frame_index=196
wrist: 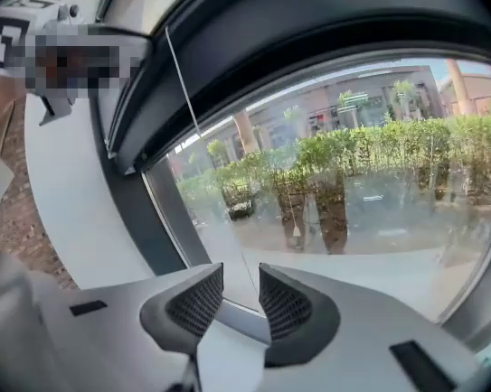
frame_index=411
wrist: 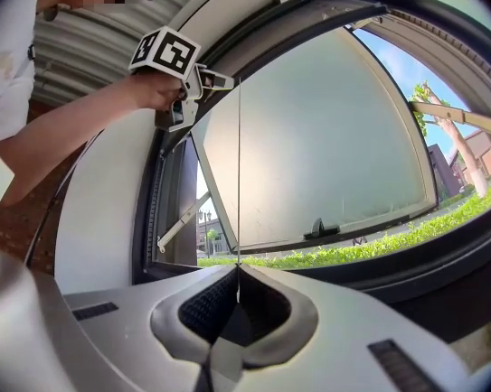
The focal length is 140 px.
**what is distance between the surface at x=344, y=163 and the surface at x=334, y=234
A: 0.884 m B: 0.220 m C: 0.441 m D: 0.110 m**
B

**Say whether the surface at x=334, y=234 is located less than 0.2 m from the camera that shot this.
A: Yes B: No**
B

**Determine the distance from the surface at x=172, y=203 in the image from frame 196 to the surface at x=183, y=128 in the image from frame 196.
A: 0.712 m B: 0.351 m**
B

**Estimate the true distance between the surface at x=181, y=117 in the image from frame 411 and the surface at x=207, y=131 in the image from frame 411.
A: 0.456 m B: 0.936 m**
A

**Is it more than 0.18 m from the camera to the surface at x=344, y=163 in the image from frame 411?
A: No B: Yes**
B

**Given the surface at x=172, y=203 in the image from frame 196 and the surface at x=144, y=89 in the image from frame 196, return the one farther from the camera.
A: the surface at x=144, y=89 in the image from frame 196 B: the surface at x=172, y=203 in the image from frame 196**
B

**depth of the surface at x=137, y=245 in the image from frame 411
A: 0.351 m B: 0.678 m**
A

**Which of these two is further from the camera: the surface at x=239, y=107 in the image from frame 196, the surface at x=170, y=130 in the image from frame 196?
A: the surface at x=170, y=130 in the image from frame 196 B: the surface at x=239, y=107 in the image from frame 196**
A

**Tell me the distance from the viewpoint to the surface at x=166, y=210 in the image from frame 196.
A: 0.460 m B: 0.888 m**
A

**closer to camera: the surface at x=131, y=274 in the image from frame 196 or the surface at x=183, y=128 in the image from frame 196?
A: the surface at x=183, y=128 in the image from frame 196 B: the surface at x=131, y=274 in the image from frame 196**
A

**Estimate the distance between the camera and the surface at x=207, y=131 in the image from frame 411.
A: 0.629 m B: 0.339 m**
A

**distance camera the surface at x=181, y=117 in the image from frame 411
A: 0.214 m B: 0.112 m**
A

